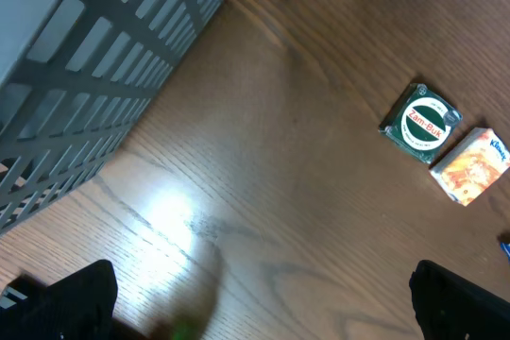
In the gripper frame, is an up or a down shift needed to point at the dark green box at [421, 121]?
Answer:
Down
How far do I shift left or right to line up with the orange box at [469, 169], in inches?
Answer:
9.0 inches right
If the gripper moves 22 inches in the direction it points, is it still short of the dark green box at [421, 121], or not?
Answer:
No
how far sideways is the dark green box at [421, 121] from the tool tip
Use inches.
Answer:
6.8 inches right
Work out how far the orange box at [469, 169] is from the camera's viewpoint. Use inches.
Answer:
About 13.0 inches
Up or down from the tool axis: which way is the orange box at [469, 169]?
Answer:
Down
